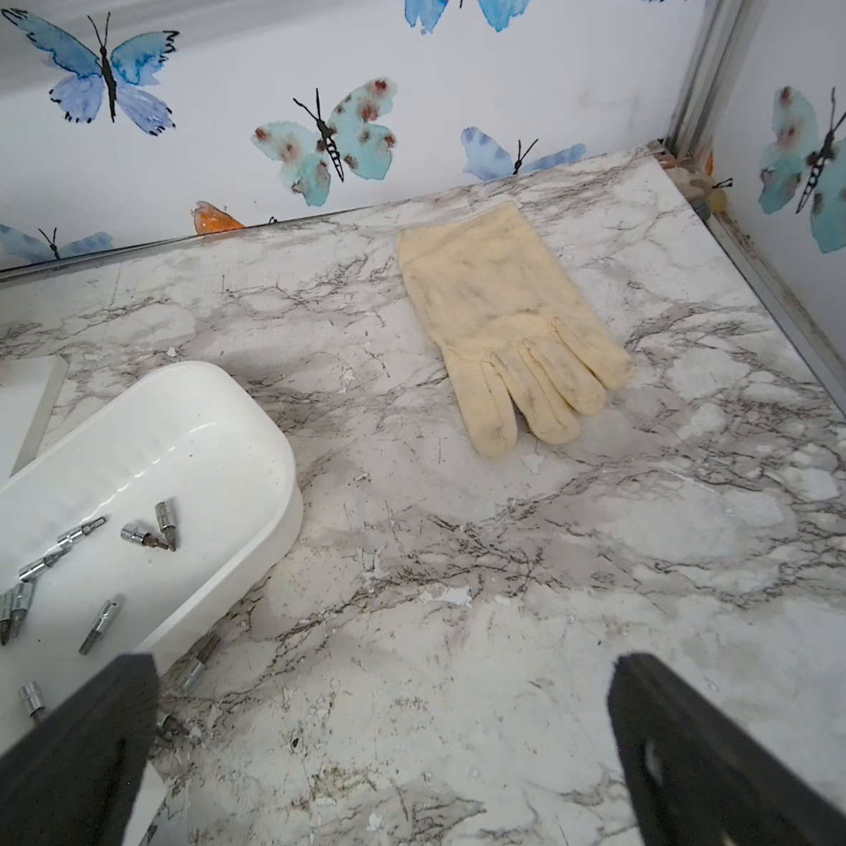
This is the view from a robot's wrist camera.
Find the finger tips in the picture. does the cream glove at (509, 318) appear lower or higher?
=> Higher.
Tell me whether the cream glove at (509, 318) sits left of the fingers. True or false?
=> False.
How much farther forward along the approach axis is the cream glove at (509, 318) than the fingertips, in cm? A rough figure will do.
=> Approx. 33 cm.
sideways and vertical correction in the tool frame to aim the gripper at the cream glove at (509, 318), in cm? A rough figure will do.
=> Right by 11 cm; down by 3 cm.
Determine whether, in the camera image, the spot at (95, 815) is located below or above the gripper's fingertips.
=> Below.
